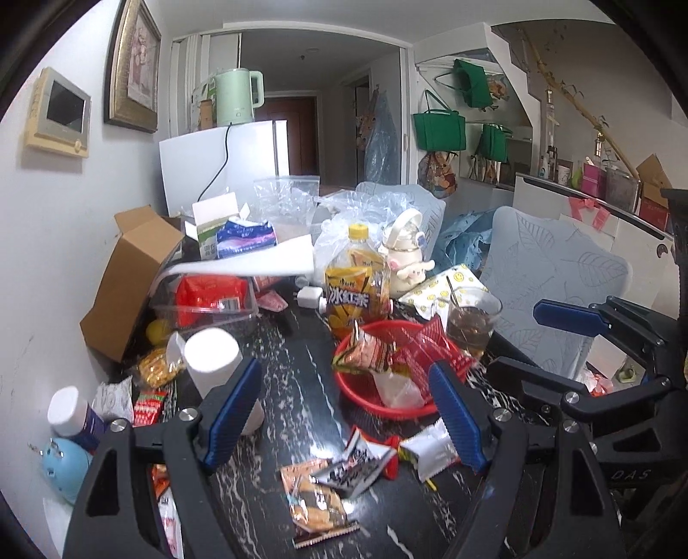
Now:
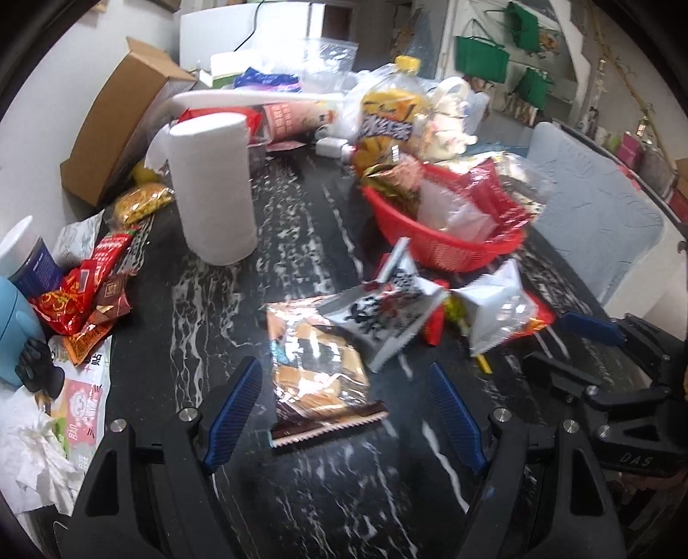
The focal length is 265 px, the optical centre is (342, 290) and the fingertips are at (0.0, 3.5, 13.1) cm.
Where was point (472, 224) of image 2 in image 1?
[413, 396]
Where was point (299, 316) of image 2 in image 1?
[301, 477]
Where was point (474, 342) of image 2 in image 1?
[420, 474]
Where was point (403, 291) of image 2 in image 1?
[360, 462]
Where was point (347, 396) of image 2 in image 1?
[334, 519]
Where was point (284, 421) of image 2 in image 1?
[300, 535]
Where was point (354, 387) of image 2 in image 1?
[338, 515]
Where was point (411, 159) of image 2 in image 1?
[368, 337]
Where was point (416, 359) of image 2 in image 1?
[381, 489]
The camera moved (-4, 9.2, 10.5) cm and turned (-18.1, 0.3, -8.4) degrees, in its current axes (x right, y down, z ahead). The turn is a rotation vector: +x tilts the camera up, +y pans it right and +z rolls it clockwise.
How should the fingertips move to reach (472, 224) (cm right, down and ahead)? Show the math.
Same point in image 1: (413, 396)
Lens distortion: too large to triangulate
Depth by eye ≈ 19.1 cm
Right of the camera ≈ 10.5 cm
Down from the camera ≈ -5.4 cm
From the fingertips = (right, down, depth) - fingertips = (10.5, -5.4, 19.1) - (0.0, 3.5, 13.1) = (10.5, -8.9, 6.0) cm
Between the fingers? no
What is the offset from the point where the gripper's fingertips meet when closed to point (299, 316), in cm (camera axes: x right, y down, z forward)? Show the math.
Same point in image 1: (301, 477)
Lens distortion: too large to triangulate
Depth by eye ≈ 17.4 cm
Right of the camera = (x - centre x) · depth / focal length = (299 - 342) · 17.4 / 265 = -2.8 cm
Down from the camera = (y - centre y) · depth / focal length = (316 - 290) · 17.4 / 265 = 1.7 cm
From the fingertips = (right, down, depth) - fingertips = (-2.8, 1.7, 17.4) - (0.0, 3.5, 13.1) = (-2.8, -1.8, 4.3) cm
Between the fingers? no
